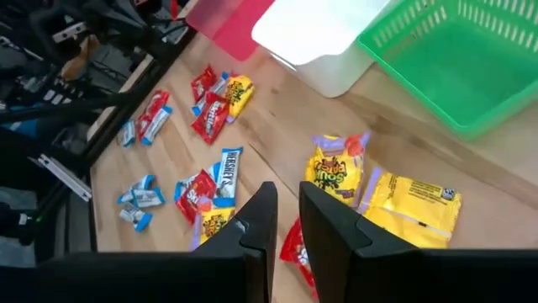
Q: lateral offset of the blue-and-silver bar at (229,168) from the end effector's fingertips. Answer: Left by 62 millimetres.
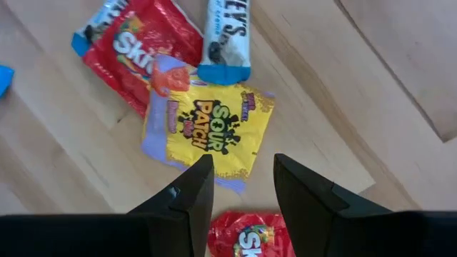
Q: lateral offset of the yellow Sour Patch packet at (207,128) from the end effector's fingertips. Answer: Left by 24 millimetres.
